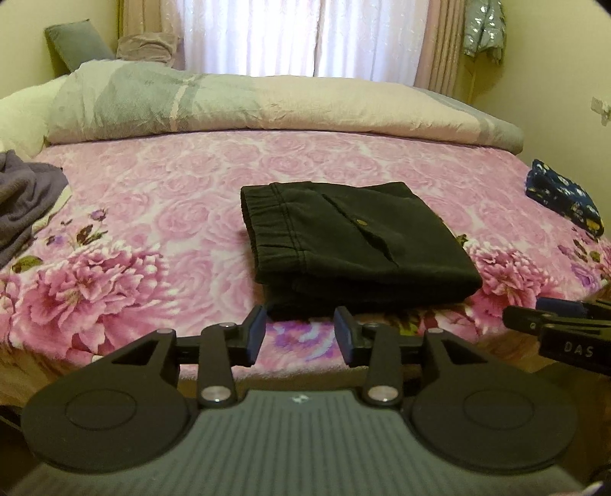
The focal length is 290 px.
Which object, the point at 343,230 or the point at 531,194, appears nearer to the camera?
the point at 343,230

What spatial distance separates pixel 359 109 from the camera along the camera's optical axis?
2.794ft

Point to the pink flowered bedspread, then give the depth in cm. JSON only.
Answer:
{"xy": [183, 198], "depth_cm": 49.2}

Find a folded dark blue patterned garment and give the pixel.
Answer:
[561, 198]

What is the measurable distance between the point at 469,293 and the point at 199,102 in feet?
2.85

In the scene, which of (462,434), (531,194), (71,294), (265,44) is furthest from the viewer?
(265,44)

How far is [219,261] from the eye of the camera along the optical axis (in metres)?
0.37

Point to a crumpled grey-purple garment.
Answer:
(26, 198)

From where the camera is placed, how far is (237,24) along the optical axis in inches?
58.88

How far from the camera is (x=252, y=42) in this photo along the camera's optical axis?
1.61m

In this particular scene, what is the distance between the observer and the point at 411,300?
31.3cm

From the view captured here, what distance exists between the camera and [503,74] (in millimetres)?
1487

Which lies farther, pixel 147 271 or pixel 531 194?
pixel 531 194

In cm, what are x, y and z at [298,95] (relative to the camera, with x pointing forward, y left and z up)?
(84.2, 0.8, 47.7)

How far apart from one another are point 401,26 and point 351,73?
1.879 ft

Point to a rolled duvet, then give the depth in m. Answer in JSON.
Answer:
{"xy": [248, 107], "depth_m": 0.796}

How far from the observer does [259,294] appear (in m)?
0.33

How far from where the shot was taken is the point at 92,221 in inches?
16.60

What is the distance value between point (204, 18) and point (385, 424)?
217.4 centimetres

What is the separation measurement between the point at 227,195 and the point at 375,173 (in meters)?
0.35

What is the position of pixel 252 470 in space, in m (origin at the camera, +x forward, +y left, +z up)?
(0.038, 0.009, -0.041)
